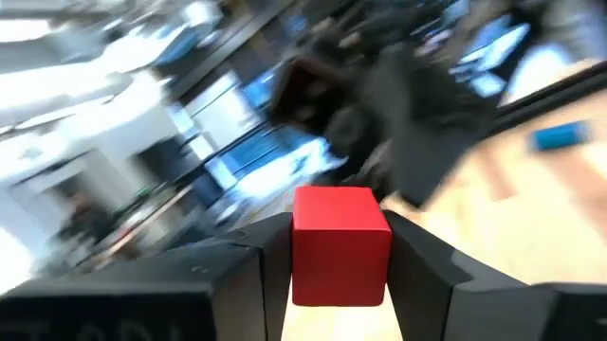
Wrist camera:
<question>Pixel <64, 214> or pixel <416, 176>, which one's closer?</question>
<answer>pixel <416, 176></answer>
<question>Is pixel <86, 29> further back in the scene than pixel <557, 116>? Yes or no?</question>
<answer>Yes.</answer>
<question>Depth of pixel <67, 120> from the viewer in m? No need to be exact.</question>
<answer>3.9</answer>
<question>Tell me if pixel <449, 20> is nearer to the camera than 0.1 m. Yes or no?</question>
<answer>No.</answer>
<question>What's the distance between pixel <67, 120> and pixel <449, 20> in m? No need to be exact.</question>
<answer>4.9</answer>
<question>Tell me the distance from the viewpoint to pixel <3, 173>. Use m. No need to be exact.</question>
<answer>3.4</answer>
